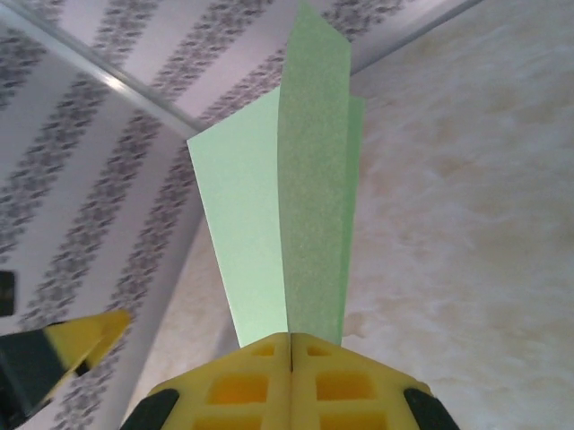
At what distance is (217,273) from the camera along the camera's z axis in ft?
2.17

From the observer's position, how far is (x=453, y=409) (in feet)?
0.87

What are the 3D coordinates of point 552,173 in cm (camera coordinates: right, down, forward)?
(22.0, -3.8, 29.0)

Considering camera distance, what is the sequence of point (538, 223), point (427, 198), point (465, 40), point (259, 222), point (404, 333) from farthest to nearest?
point (465, 40) → point (427, 198) → point (404, 333) → point (538, 223) → point (259, 222)

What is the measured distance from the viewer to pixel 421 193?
1.256 ft

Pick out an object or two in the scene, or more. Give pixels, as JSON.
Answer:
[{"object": "plane", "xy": [300, 205]}]

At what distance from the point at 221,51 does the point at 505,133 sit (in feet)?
1.78

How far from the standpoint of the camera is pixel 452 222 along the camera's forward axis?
33.9cm

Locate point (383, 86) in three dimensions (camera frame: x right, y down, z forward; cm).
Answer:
(14.4, -19.9, 52.7)

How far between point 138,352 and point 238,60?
0.65 meters

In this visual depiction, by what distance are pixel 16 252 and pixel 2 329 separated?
0.459ft

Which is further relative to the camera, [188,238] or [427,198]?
[188,238]

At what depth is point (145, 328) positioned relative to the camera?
787 mm

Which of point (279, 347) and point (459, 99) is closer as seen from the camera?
point (279, 347)

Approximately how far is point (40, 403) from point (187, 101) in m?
0.74

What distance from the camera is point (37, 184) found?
0.70 metres

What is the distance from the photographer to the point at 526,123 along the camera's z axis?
32.6cm

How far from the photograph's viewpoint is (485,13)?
43.3 centimetres
